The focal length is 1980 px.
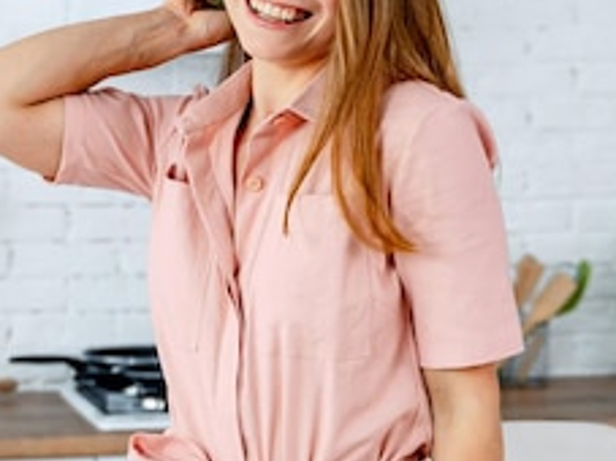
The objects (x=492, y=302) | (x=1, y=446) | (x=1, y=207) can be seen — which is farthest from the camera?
(x=1, y=207)

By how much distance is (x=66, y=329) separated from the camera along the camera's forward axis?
4294 mm

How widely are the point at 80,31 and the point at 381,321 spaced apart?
1.83ft

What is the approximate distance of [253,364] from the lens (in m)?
2.17

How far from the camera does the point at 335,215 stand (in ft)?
7.02

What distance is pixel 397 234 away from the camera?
6.95 feet

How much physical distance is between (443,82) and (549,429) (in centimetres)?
89

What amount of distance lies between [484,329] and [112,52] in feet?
1.98

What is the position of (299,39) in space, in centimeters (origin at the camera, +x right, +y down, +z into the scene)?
(-1, -21, 215)

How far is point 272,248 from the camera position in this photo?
2.17m

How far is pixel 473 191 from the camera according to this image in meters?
2.14

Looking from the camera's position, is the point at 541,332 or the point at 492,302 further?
the point at 541,332

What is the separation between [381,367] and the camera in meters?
2.16

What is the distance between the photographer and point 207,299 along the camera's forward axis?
2202 millimetres

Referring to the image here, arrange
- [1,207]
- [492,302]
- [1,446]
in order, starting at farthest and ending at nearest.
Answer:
[1,207]
[1,446]
[492,302]

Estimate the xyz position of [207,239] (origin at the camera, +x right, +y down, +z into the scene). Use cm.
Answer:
(-11, 1, 223)

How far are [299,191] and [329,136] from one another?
0.23 feet

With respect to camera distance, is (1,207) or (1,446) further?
(1,207)

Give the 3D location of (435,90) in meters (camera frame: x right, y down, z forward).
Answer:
(0.14, -0.15, 2.16)

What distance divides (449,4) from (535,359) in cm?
82

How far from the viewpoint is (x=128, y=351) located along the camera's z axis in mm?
4157

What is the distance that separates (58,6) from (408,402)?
7.40ft
